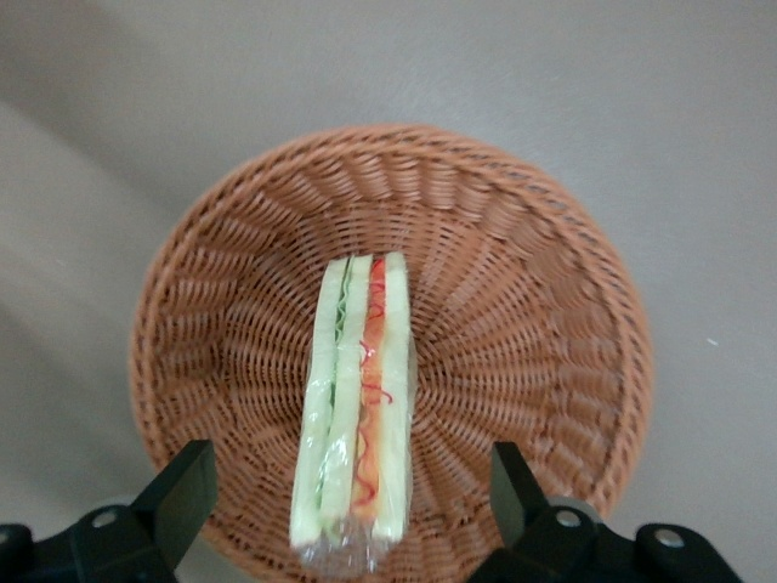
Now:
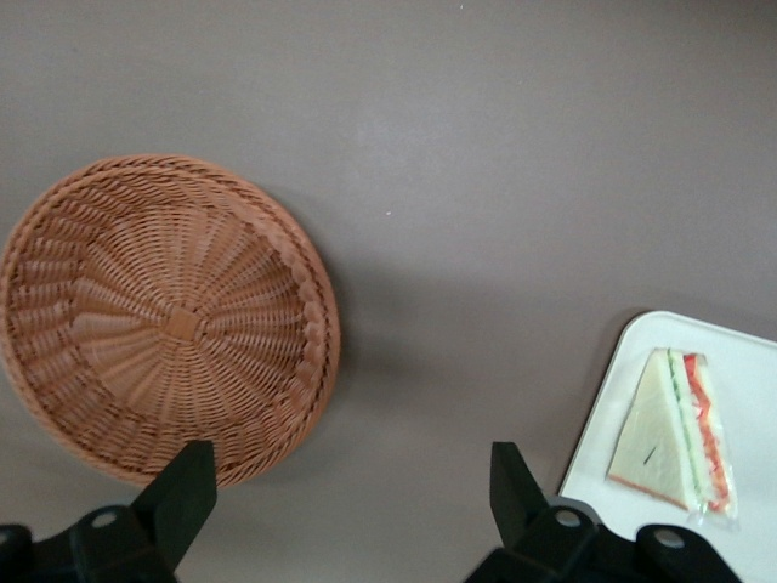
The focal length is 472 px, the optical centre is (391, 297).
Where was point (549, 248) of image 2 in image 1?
out of view
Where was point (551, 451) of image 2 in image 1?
out of view
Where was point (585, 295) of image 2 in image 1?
out of view
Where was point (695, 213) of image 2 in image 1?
out of view
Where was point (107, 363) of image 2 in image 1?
[251, 380]
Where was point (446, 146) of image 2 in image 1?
out of view
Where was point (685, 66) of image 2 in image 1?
out of view
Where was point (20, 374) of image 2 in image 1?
[147, 366]
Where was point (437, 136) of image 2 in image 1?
out of view
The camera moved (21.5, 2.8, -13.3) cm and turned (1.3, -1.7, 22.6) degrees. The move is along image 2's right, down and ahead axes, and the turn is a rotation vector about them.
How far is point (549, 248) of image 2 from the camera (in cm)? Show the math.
Same point in image 1: out of view, so can't triangulate
Depth by eye ≈ 43.3 cm
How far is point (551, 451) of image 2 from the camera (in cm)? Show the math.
Same point in image 1: out of view, so can't triangulate
Depth by eye ≈ 47.3 cm
